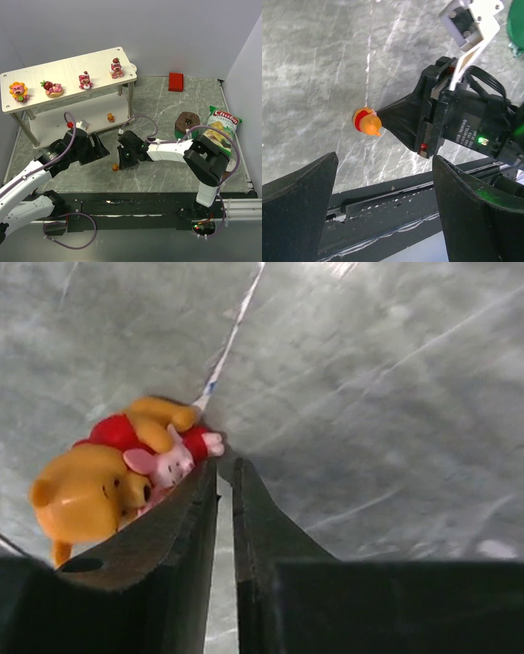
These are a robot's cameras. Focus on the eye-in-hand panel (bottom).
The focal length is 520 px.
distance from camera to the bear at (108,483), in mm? ~131 millimetres.
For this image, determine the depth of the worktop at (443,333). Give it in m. ~0.110 metres.
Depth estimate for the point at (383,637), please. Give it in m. ~0.032 metres.
